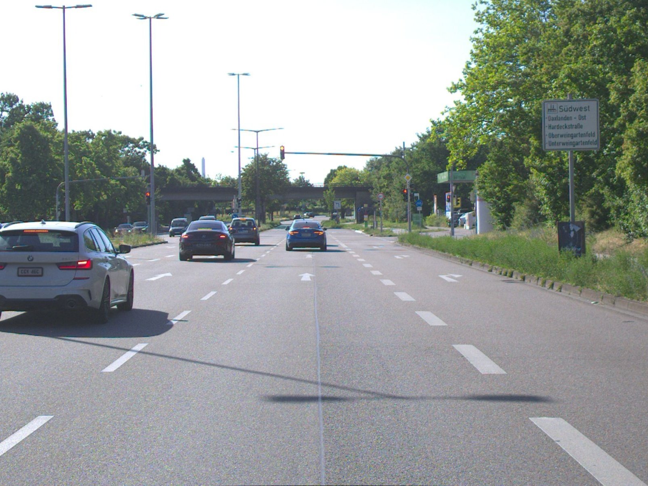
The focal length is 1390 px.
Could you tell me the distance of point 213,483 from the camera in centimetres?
782

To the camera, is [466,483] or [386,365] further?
[386,365]

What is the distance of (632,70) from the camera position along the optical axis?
138 feet

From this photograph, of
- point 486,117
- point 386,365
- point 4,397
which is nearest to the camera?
point 4,397

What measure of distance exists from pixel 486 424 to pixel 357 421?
96 centimetres

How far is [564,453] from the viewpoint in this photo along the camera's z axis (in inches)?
349

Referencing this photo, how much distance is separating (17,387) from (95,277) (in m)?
6.21

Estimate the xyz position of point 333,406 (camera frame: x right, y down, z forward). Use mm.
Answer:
(76, 1313, 11248)

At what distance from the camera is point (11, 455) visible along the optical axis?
8.70 m

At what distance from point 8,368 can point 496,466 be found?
21.8ft

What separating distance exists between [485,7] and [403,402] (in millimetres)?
65340

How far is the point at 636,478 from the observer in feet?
26.6

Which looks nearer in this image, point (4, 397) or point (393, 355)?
point (4, 397)

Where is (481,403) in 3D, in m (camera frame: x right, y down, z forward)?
(1.29, 1.31, 11.37)

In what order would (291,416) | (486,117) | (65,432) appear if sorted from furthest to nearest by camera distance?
1. (486,117)
2. (291,416)
3. (65,432)

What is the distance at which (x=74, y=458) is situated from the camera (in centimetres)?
856

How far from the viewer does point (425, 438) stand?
9.49m

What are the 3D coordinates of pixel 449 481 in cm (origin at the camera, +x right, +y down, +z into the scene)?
(72, 136, 797)

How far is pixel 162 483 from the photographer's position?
786 centimetres

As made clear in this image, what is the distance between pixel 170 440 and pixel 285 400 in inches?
86.8

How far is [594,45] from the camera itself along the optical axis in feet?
146

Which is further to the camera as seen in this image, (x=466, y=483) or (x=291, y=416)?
(x=291, y=416)

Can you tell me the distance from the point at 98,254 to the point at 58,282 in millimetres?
705
